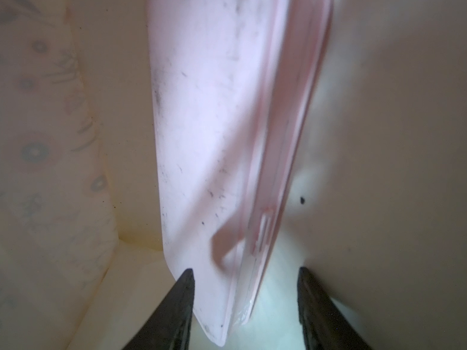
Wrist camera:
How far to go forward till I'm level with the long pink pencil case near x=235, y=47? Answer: 0.6 cm
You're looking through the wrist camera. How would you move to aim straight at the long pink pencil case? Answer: left 0.3 cm and up 9.1 cm
